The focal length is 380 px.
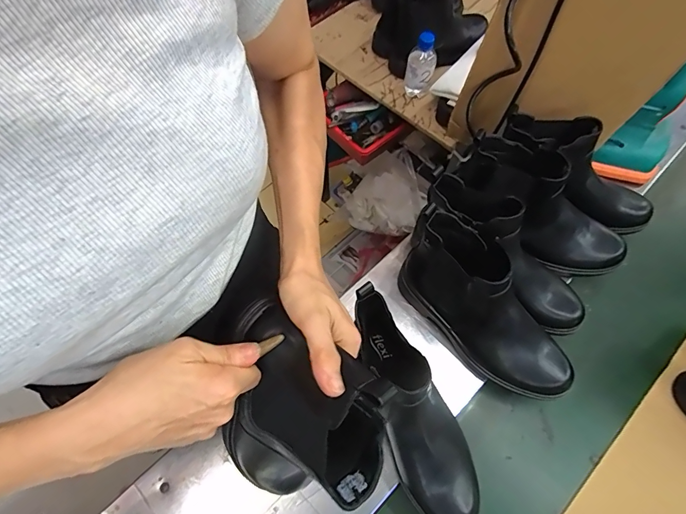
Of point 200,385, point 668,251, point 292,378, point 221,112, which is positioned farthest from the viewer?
point 668,251

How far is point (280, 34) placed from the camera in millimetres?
330

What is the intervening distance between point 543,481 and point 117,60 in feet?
2.092

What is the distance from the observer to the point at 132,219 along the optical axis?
193mm

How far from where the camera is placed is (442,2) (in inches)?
31.40

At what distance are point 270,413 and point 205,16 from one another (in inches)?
11.52

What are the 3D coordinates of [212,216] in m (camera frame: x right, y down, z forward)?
(-0.076, -0.024, 0.224)

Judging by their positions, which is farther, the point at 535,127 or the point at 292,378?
the point at 535,127

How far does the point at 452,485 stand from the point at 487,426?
0.135 metres

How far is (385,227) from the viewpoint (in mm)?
1130

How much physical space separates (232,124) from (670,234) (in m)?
0.834

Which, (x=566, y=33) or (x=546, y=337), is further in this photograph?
(x=566, y=33)

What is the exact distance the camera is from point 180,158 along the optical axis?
0.198 metres

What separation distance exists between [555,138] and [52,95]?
0.567 metres

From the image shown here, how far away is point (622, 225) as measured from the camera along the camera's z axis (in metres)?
0.619

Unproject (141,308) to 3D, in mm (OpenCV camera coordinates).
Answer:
(-128, 33, 243)

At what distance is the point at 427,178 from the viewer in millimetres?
998

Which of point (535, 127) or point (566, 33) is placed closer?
point (535, 127)

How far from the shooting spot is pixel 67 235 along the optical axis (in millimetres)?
178

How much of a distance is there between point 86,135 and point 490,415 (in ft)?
1.888

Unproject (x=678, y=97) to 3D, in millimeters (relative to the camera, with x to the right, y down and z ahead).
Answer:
(512, -244, 585)

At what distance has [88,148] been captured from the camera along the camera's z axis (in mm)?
171

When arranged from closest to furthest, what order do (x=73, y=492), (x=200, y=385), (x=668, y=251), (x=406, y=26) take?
(x=200, y=385) → (x=668, y=251) → (x=406, y=26) → (x=73, y=492)
